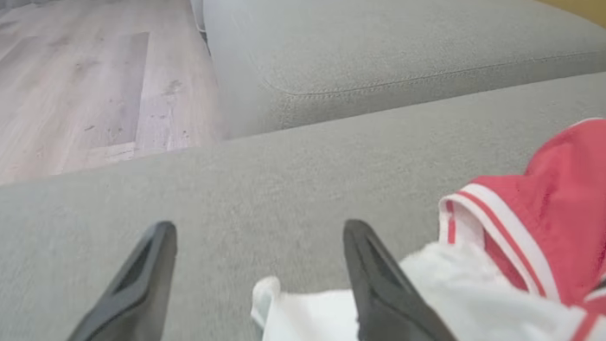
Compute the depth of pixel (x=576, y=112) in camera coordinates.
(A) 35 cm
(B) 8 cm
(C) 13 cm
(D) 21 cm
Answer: A
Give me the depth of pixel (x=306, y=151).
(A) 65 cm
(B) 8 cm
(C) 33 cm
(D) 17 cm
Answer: C
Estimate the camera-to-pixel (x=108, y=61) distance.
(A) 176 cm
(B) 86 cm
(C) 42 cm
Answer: A
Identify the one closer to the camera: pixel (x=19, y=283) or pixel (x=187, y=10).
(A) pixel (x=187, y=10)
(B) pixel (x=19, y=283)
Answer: B
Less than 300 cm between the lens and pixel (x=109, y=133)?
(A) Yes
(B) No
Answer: A
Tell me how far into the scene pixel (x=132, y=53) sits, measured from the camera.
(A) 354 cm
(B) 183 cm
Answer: B
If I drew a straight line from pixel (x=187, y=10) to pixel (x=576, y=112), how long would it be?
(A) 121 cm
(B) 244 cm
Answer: B
